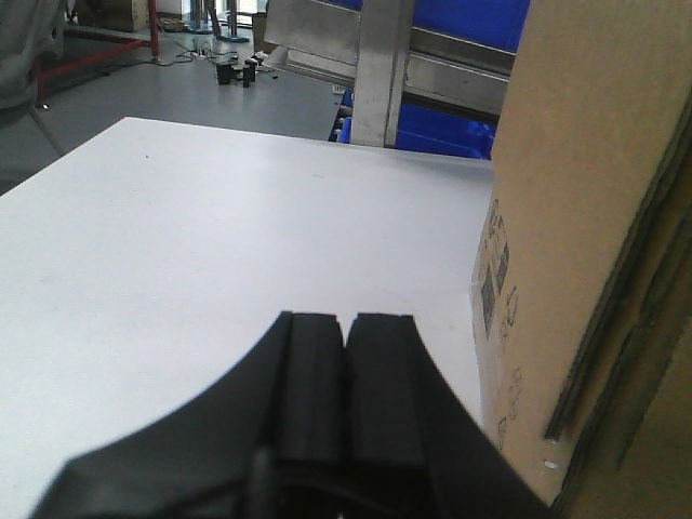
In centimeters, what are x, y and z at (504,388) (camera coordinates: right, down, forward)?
(8.6, 7.7, 26.9)

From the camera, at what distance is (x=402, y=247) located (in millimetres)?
511

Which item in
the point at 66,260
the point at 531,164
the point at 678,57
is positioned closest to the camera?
the point at 678,57

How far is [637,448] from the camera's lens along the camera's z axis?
0.143m

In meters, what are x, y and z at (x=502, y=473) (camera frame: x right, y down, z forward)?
(0.022, 0.030, 0.068)

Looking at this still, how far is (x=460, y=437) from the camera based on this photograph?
7.6 cm

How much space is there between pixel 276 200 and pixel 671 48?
45.7 cm

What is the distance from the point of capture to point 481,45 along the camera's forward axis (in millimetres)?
733

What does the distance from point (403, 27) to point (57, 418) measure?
58.6 centimetres

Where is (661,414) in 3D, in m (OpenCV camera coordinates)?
(0.083, 0.045, 0.135)

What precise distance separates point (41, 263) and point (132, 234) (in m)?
0.078

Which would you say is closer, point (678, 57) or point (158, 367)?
point (678, 57)

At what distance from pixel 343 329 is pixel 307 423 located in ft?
1.017

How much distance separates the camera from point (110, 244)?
1.498 ft

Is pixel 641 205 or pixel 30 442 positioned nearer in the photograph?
pixel 641 205

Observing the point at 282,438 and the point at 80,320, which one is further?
the point at 80,320

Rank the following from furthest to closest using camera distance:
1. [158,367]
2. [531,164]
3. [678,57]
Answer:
[158,367] → [531,164] → [678,57]

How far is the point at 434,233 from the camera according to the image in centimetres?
54.2

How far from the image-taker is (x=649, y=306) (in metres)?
0.136

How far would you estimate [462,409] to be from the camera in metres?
0.084

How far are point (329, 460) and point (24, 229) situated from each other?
0.472 m

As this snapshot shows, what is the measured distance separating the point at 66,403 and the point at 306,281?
0.644 ft

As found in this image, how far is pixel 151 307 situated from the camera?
0.389 m
